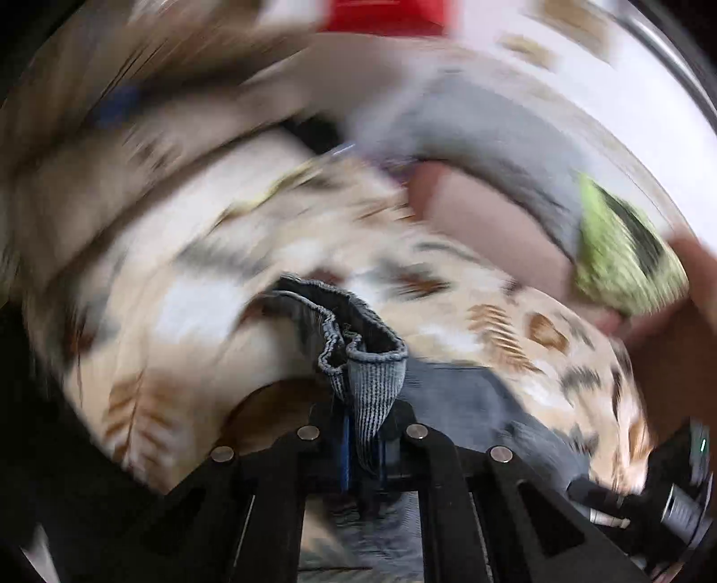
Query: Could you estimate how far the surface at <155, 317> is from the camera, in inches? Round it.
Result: 9 in
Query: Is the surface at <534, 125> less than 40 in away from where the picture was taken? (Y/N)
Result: Y
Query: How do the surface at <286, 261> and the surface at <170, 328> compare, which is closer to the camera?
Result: the surface at <170, 328>
